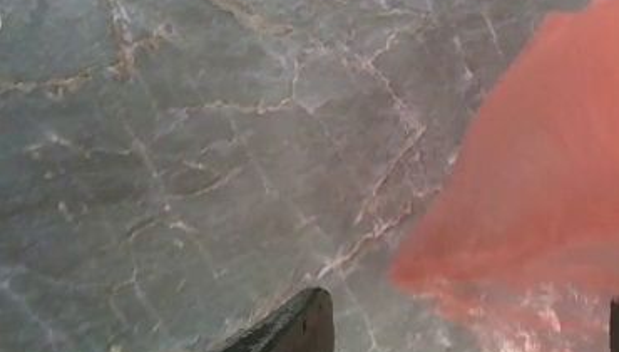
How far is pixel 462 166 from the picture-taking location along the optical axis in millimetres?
182

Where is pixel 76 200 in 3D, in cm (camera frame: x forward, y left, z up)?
(16.7, 4.7, -0.5)

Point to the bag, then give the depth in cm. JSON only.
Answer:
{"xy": [527, 265], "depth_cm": 14.7}

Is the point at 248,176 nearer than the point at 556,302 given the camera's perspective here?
No

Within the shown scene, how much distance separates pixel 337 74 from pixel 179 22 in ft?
0.133

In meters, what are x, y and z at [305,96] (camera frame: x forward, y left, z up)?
(0.193, 0.000, 0.020)

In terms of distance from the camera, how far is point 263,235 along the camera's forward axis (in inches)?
7.16

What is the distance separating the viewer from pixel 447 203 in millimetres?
196

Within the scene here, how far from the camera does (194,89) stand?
0.181 meters

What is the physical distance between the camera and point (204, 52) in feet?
0.603

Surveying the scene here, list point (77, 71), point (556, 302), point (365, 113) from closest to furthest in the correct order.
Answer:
1. point (556, 302)
2. point (77, 71)
3. point (365, 113)

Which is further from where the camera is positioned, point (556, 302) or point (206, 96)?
point (206, 96)

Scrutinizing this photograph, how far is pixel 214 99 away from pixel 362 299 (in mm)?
61

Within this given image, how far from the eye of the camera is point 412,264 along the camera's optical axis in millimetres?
197

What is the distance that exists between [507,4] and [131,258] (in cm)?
13.7

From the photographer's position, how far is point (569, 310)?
14.8 cm

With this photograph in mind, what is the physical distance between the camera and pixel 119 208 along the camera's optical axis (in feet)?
0.558
